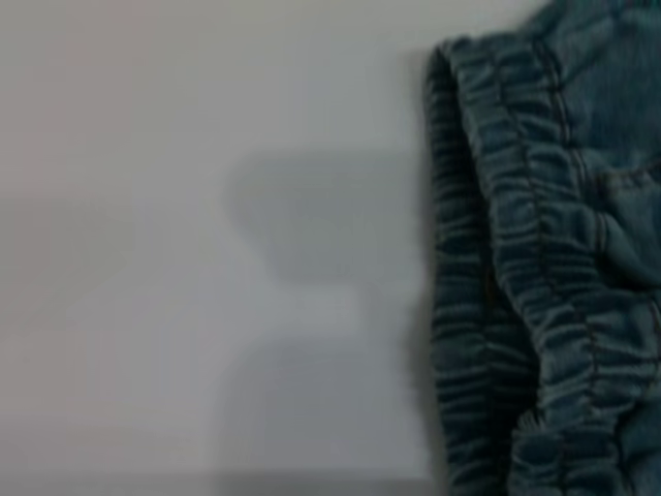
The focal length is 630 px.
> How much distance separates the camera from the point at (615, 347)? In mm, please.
214 millimetres
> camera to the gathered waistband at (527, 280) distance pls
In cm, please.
23.0 centimetres
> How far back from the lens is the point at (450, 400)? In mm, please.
225 millimetres
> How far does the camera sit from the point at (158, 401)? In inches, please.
8.9 inches
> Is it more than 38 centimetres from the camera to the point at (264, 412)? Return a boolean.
false
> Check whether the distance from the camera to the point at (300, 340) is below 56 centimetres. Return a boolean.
true
